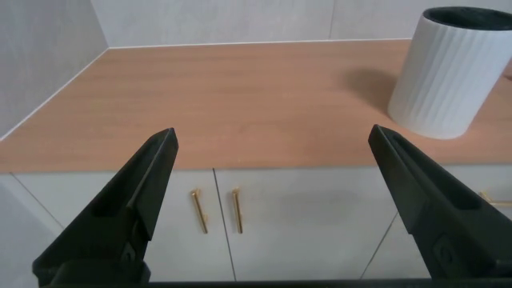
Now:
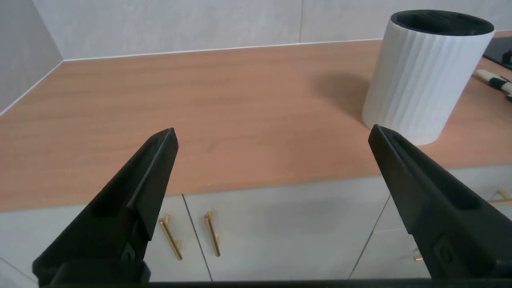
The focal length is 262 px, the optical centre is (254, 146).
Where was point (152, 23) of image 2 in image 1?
[190, 16]
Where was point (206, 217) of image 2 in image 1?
[234, 192]
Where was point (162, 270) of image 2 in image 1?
[186, 243]
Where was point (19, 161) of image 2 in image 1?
[73, 131]
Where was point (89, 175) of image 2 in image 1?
[132, 147]
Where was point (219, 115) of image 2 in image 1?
[250, 102]
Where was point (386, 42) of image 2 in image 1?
[416, 37]
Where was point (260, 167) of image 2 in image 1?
[287, 149]
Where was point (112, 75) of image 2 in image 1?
[151, 62]
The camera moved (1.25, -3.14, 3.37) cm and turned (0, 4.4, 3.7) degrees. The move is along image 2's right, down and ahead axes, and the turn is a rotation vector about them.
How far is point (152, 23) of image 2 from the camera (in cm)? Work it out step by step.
Match in image 1: (190, 16)
Lens distortion: small
Without the rotation = (190, 16) rotated by (0, -4.4, -3.7) degrees = (160, 18)
Parallax in x = 160 − 152 = 8 px, too small to triangulate
Depth ≈ 79.1 cm
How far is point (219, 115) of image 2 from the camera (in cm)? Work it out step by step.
Match in image 1: (250, 102)
Lens distortion: small
Without the rotation = (250, 102) rotated by (0, -4.4, -3.7) degrees = (227, 103)
Parallax in y = 103 − 115 = -12 px
Pixels from centre = 103 − 146 = -43 px
Depth = (focal length × move down − pixels from centre × move ahead) / parallax = (262 × (-3.14) − (-43) × 3.37) / (-12) = (-822.68 − (-144.91)) / (-12) = -677.77 / (-12) = 56.5 cm
